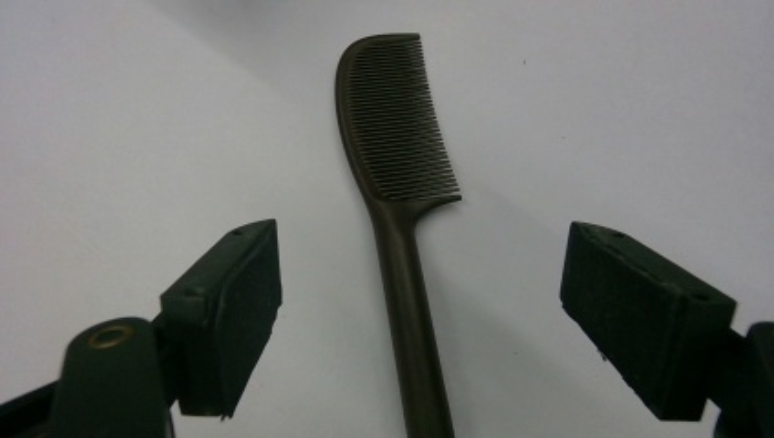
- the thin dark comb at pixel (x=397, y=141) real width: 47 millimetres.
